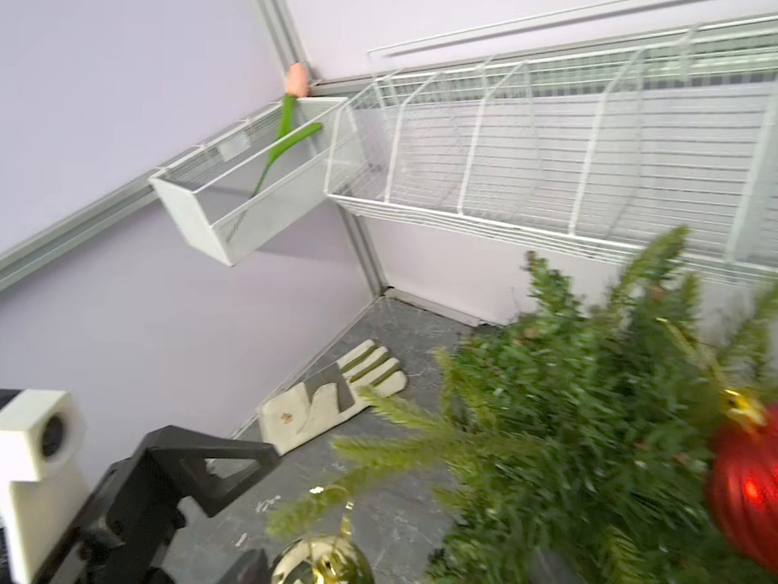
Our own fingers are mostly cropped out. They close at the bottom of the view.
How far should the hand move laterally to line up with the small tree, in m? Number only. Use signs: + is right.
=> +0.081
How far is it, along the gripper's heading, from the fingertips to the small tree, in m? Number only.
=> 0.103
